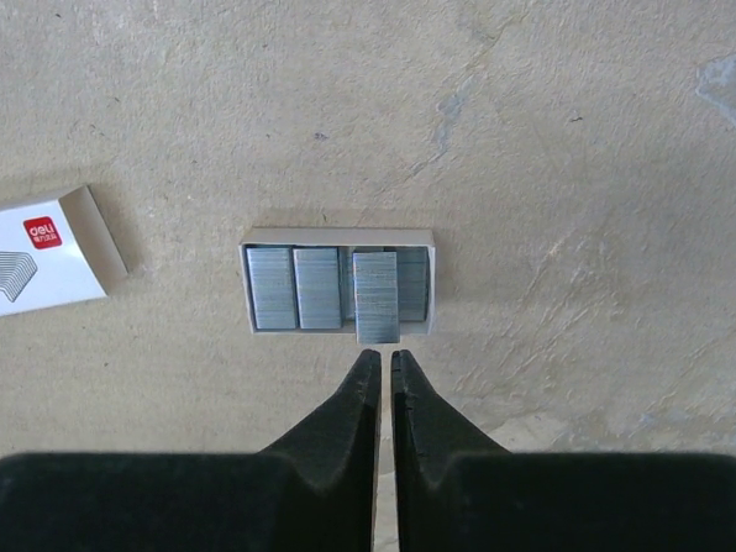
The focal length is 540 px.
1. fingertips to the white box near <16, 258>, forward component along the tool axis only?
0.022 metres
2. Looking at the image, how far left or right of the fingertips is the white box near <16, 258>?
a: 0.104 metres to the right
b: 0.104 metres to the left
b
